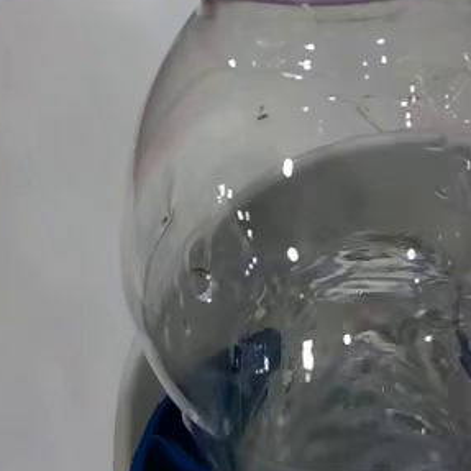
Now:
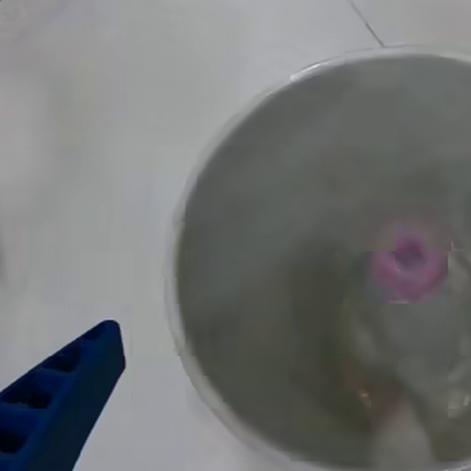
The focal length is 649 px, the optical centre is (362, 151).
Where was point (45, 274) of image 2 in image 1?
out of view
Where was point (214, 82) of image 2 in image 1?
[135, 131]
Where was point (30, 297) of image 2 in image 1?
out of view
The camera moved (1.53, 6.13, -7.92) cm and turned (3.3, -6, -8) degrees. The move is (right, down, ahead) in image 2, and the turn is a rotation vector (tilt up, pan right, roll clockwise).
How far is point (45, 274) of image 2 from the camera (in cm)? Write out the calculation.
Match in image 1: out of view, so can't triangulate
Depth by eye ≈ 56.9 cm
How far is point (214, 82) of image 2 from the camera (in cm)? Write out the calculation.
Match in image 1: (135, 131)
Lens distortion: small
Corrected for the turn = (135, 131) rotated by (-3.3, 6, 8) degrees = (211, 143)
Parallax in y = 143 − 82 = 61 px
Pixels from centre = 143 − 151 = -8 px
Depth = (focal length × move down − pixels from centre × move ahead) ÷ parallax = (649 × 6.13 − (-8) × (-7.92)) ÷ 61 = (3978.37 − 63.36) ÷ 61 = 3915.01 ÷ 61 = 64.2 cm
